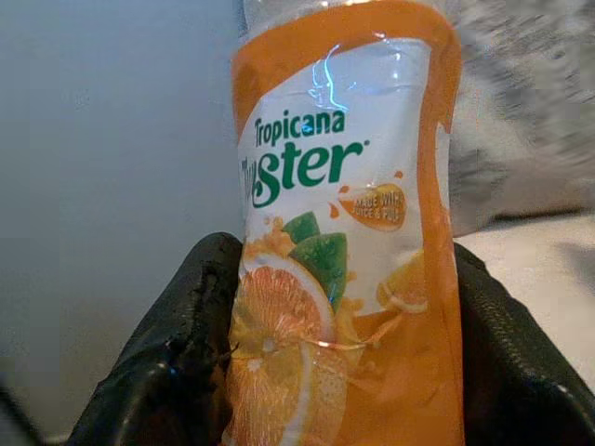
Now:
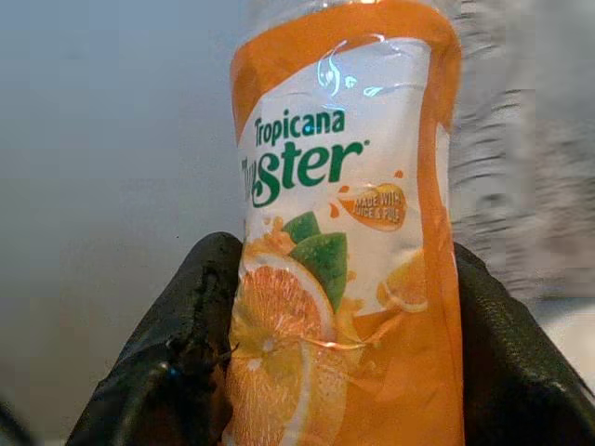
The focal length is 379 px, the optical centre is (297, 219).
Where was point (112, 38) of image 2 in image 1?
[106, 87]
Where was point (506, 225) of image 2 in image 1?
hidden
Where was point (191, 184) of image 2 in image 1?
[167, 187]
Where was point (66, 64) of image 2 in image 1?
[73, 106]
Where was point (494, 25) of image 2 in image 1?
hidden
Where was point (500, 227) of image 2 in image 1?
hidden
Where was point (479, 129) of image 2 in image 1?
hidden
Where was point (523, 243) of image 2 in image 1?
hidden
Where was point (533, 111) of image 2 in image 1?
hidden
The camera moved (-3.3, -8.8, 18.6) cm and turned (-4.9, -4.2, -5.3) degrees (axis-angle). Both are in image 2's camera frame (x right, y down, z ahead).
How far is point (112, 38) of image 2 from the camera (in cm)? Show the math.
Match in image 1: (106, 87)
Lens distortion: small
Without the rotation = (106, 87) rotated by (4.9, 4.2, 5.3) degrees = (148, 38)
Disparity in x = 148 - 112 = 36 px
Pixels from centre = 148 - 297 = -149 px
Depth = (focal length × move right - pixels from centre × move ahead) / disparity = (379 × (-3.3) - (-149) × 18.6) / 36 = (-1250.7 - (-2771.4)) / 36 = 1520.7 / 36 = 42.2 cm
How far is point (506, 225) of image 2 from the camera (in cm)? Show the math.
Match in image 1: hidden, so can't triangulate
Depth by eye ≈ 29.7 cm
